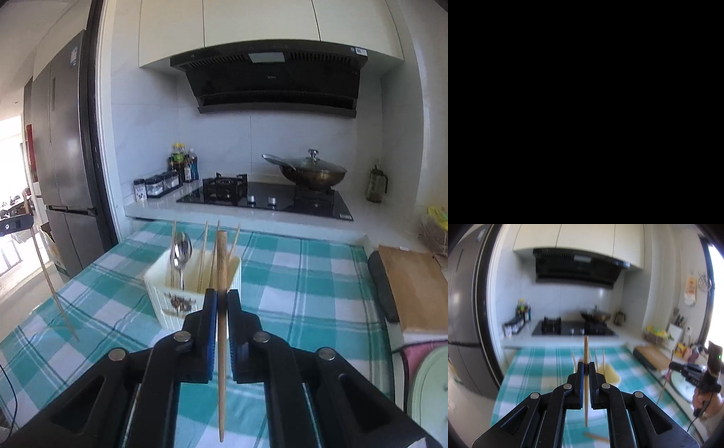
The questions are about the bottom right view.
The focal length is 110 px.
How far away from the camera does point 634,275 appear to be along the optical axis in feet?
3.26

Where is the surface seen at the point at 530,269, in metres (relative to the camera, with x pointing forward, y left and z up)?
(0.913, 0.624, 0.781)

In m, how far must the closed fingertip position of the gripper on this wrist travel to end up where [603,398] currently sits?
0.06

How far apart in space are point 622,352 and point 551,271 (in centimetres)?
100.6

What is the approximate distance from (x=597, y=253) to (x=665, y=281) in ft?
2.47

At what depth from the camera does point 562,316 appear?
1.25 m

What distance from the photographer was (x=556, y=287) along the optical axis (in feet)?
3.58

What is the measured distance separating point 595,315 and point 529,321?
0.73 m

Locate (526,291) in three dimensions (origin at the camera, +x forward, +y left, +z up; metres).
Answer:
(1.006, 0.667, 0.540)

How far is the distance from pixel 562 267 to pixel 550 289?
1.019 ft

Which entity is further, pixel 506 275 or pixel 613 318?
pixel 613 318

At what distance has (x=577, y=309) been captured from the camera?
1256mm

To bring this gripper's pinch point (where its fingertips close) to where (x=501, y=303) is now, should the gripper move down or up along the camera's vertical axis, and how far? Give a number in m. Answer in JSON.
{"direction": "up", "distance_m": 0.305}

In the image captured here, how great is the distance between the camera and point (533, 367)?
533mm

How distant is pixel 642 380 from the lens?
20.82 inches

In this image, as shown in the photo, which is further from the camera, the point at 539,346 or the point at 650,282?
the point at 650,282

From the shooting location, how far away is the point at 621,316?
126.6cm

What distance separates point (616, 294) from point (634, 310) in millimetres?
358

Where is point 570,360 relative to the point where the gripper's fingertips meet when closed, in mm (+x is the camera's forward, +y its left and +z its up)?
(522, 90, -105)

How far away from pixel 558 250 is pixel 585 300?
691 mm

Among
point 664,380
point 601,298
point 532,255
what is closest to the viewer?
point 664,380

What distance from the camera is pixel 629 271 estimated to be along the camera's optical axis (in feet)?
3.51

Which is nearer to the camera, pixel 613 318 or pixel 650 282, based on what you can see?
pixel 650 282

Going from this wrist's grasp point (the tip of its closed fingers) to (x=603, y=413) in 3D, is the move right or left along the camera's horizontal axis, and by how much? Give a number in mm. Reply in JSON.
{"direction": "right", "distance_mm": 73}

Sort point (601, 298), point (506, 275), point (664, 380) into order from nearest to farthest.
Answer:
point (664, 380), point (506, 275), point (601, 298)

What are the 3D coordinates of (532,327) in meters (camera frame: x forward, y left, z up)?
(0.918, 0.497, 0.098)

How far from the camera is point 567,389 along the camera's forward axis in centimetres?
7.3
